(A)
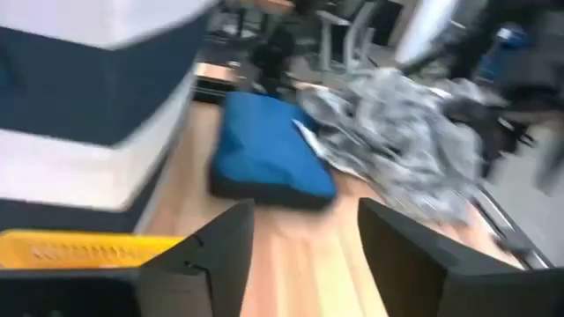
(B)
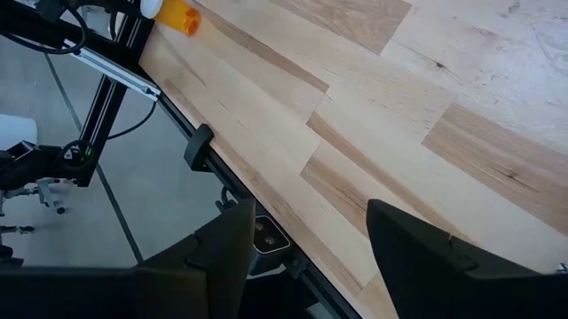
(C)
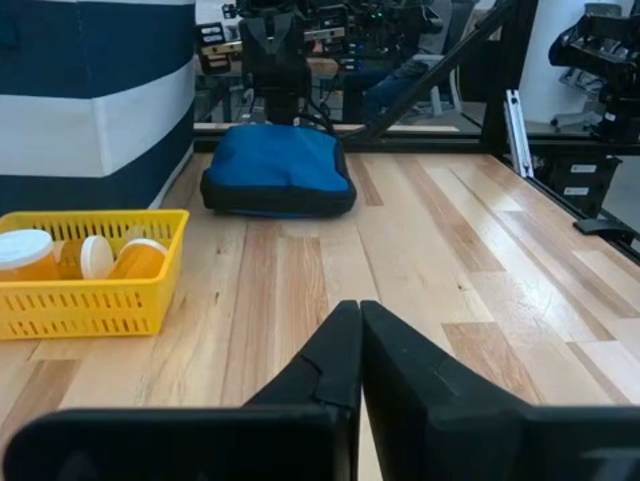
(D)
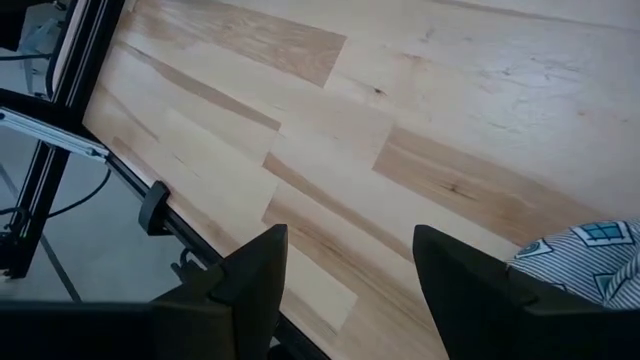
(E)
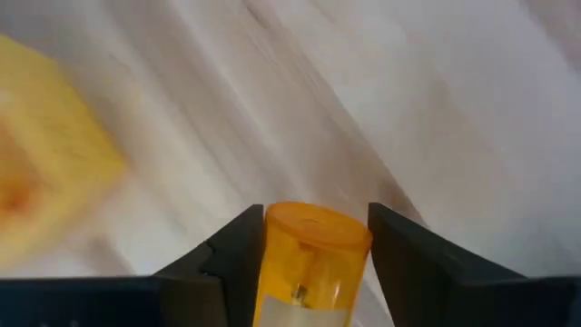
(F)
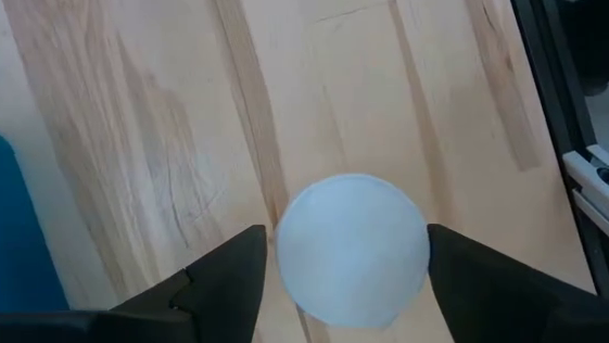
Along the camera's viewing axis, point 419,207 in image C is 55.4 cm out.
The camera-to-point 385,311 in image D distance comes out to 22.9 cm.
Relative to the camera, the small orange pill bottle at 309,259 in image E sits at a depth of 8.7 cm.
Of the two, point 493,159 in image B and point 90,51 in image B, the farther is point 90,51 in image B.
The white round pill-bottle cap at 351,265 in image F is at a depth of 10.3 cm.
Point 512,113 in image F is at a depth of 17.4 cm.
